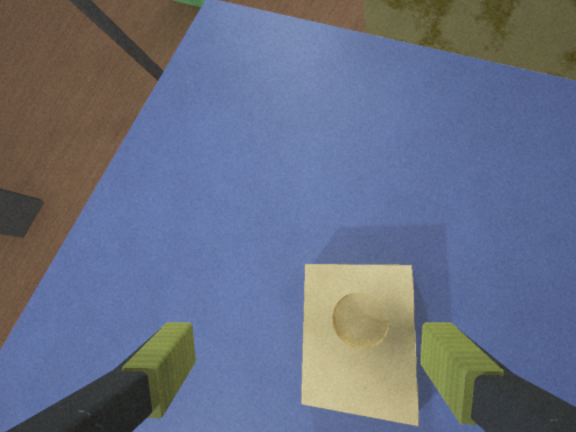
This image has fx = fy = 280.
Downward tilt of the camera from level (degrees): 65 deg
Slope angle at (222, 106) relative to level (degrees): 0 deg
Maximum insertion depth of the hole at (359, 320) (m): 0.011 metres
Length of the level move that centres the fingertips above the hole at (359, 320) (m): 0.011 metres
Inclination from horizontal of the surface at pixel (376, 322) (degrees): 0 deg
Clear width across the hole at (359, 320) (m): 0.034 metres
